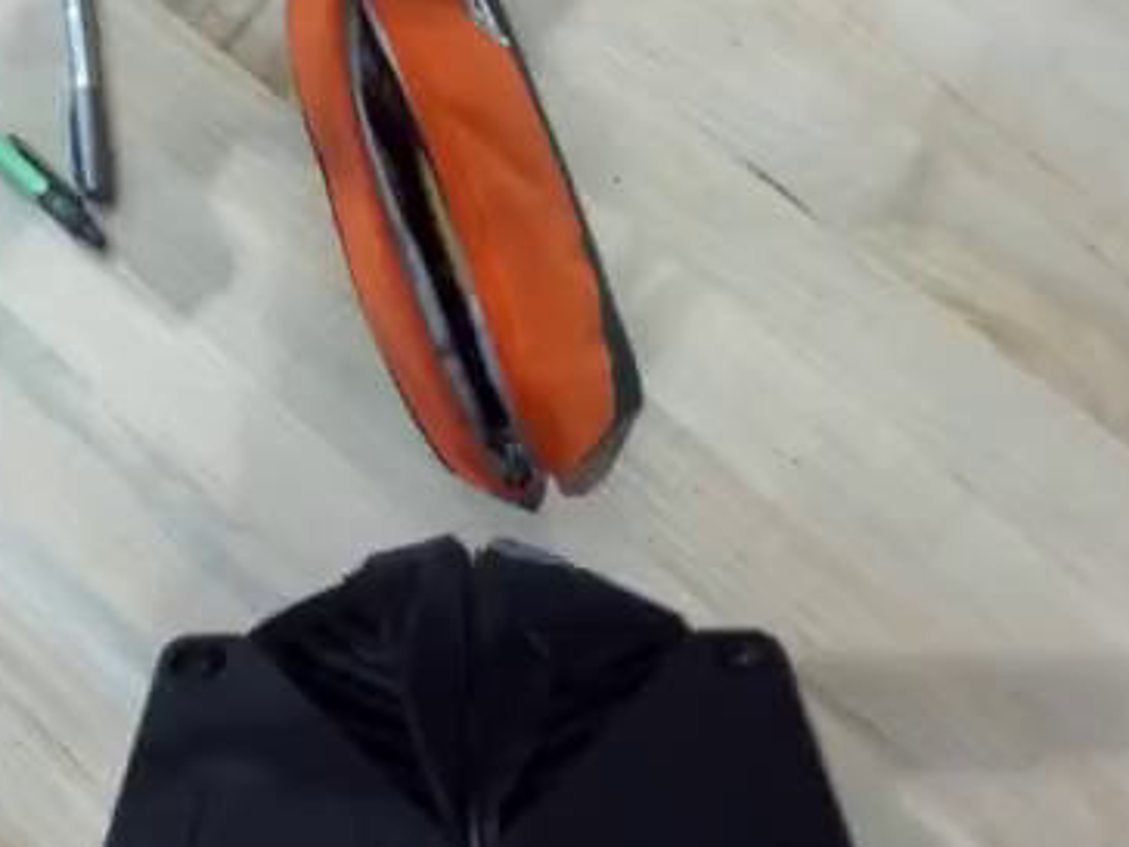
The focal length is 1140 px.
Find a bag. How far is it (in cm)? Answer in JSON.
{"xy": [488, 302], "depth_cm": 33.2}
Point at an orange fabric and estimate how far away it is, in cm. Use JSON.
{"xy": [507, 206], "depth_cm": 34.2}
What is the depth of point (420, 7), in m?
0.36
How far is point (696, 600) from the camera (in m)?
0.41
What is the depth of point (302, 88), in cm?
37.6
